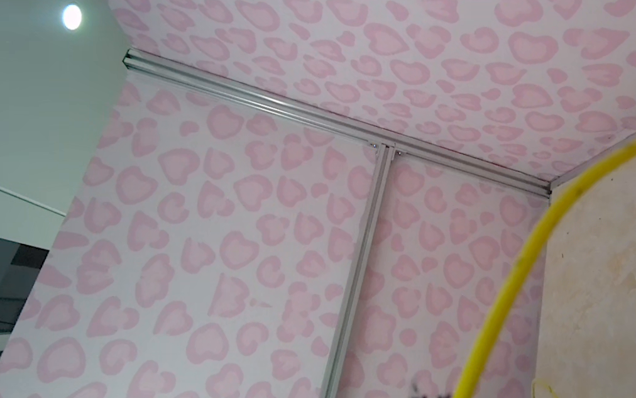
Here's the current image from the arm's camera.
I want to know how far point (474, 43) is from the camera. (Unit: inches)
About 23.4 inches.
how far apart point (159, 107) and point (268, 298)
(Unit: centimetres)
43.7 centimetres or so.
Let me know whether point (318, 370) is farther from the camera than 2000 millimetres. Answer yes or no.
No
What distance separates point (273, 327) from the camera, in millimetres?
Somewhere near 890 millimetres.
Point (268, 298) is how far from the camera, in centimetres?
Its depth is about 90.2 centimetres.
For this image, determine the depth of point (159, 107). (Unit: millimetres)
Around 985 millimetres.
